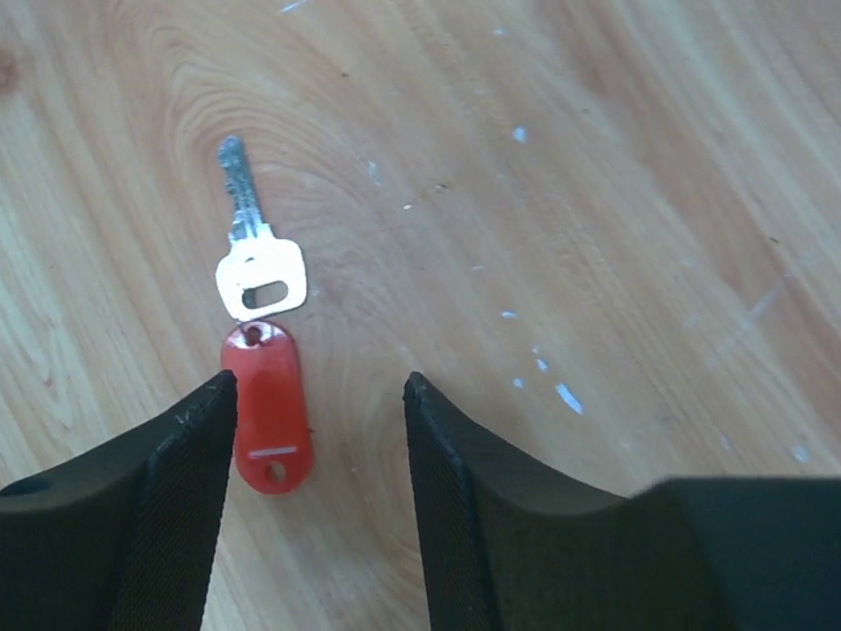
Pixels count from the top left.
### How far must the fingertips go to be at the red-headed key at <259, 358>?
Approximately 2.0 centimetres.

